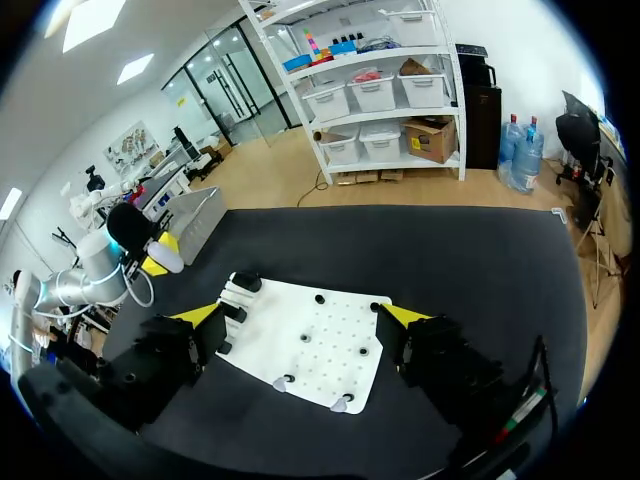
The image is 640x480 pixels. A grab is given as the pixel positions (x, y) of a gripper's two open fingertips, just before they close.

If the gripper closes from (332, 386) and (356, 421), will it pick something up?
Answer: Yes

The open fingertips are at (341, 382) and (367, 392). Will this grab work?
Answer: No

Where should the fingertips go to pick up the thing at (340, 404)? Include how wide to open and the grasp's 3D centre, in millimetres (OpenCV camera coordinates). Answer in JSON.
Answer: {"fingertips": [[330, 396], [360, 406]], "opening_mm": 37, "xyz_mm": [42, 190, 179]}

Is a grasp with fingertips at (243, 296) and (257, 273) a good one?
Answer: Yes

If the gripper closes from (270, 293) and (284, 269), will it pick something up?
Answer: No

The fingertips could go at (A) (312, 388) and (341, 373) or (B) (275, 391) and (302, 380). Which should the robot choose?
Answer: B

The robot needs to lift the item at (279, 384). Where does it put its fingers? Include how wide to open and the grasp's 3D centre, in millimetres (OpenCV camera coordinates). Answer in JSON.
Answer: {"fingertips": [[283, 403], [291, 362]], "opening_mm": 60, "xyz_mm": [-26, 189, 217]}

